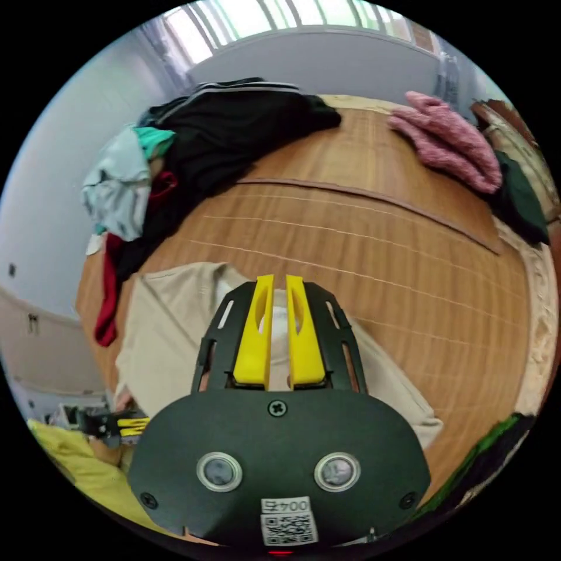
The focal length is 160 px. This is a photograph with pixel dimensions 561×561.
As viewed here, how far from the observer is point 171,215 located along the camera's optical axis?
333 millimetres

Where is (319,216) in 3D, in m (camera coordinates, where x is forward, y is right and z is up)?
(0.261, 0.071, 0.115)

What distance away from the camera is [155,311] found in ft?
0.85

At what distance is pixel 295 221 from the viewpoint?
0.883ft

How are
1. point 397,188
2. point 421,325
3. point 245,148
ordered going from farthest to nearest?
point 245,148
point 397,188
point 421,325

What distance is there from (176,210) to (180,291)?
0.739 feet

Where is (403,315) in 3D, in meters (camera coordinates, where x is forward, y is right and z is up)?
(0.187, 0.175, -0.044)

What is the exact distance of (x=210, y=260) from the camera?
0.29 m

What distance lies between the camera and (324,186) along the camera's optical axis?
274 millimetres

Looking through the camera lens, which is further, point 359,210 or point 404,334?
point 359,210

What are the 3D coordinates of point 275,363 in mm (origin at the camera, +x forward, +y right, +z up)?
(185, -3, -97)

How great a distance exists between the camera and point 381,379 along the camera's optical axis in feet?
0.48

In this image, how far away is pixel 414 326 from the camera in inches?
6.98

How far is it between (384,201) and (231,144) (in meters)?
0.36

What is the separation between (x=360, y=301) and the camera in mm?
209

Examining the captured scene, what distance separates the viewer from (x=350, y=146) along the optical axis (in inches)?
11.51

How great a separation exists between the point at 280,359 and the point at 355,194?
29.9 centimetres

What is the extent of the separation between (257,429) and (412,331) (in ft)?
0.78

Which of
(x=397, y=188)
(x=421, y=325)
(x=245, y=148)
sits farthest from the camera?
(x=245, y=148)

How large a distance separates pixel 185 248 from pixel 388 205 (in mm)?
418

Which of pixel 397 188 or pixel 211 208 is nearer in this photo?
pixel 397 188

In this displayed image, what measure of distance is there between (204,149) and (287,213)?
269 mm

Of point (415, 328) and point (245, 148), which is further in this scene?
point (245, 148)
